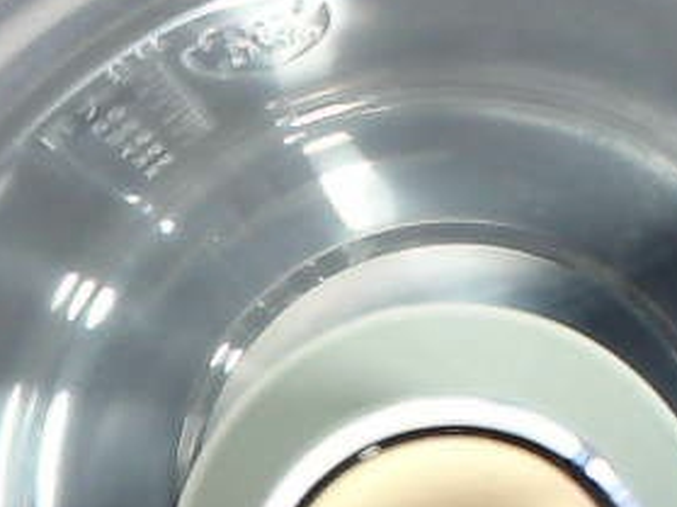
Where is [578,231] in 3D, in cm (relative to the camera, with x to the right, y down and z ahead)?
(5.9, -0.6, 26.8)

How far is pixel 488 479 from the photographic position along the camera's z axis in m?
0.112

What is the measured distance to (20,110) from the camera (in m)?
0.195

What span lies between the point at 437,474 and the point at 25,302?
13.9 cm

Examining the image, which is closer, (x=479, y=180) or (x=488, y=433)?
(x=488, y=433)

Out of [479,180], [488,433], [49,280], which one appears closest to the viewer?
[488,433]

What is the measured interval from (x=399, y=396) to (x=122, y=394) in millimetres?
150

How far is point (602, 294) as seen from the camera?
27.1 centimetres

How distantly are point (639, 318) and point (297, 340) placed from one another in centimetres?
8.6

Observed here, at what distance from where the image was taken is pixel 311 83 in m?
0.235

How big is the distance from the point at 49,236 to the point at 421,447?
13.2cm

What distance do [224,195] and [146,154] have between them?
3.1 cm

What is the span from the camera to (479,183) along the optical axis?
0.268 m

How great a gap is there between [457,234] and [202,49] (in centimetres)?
9.3

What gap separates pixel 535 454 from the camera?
11.2cm

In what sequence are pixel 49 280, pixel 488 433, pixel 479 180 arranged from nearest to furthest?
pixel 488 433 → pixel 49 280 → pixel 479 180

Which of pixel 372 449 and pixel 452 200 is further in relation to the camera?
pixel 452 200

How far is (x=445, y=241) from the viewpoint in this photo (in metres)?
0.279

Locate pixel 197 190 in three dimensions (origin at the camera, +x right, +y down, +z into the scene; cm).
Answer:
(-3.1, -1.4, 25.1)

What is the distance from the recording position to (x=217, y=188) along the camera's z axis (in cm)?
25.4

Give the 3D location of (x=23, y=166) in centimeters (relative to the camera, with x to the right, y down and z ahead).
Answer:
(-5.6, -1.5, 20.7)

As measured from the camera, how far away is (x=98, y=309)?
0.828ft
